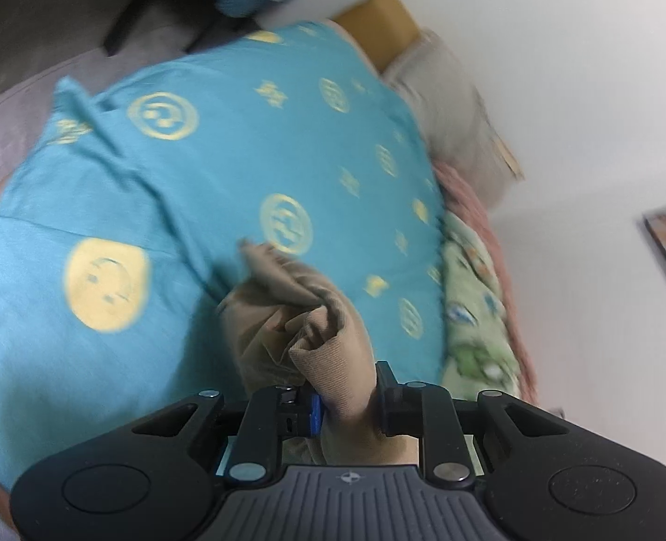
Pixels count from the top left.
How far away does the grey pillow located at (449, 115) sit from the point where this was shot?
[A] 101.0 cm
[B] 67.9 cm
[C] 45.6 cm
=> A
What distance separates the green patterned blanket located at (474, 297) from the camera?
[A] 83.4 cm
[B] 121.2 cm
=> A
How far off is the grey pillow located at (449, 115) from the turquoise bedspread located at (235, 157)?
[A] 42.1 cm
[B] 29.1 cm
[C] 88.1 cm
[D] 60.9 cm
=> C
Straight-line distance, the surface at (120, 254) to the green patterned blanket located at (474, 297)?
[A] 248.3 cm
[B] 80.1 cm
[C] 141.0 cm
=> B
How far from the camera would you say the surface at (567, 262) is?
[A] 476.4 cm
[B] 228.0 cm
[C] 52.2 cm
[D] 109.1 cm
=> D
